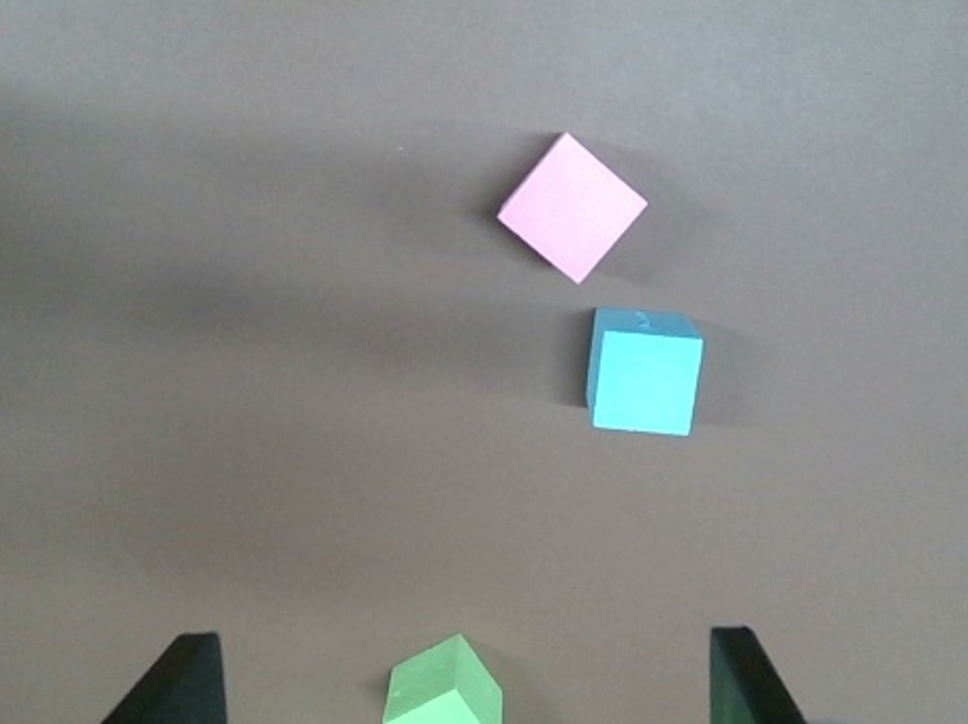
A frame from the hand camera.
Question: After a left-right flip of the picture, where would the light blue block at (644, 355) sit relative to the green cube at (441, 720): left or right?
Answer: left

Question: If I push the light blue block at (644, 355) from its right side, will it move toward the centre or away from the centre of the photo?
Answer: toward the centre

